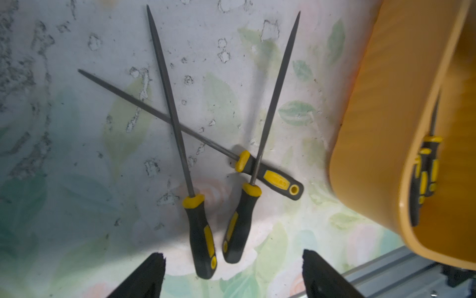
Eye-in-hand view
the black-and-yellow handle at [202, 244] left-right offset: left by 22 millimetres
